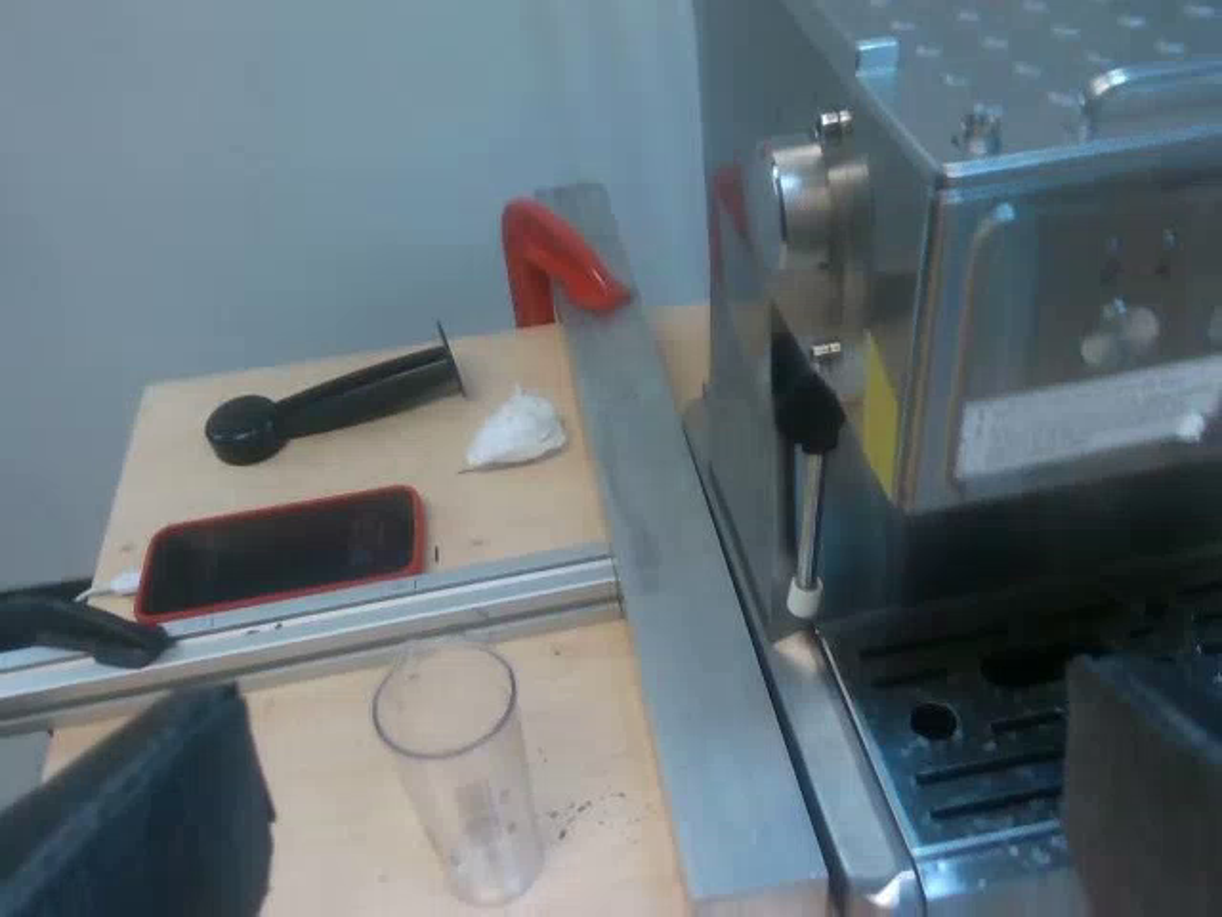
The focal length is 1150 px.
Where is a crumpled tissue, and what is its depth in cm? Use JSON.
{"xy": [516, 432], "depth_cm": 68.4}
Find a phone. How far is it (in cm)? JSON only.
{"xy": [281, 551], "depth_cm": 63.2}
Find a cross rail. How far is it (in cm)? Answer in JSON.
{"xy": [382, 608], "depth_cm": 57.6}
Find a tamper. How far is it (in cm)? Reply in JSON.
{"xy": [335, 398], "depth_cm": 72.4}
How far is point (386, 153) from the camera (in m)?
0.97
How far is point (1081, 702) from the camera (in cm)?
11.5
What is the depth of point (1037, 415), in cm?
30.9
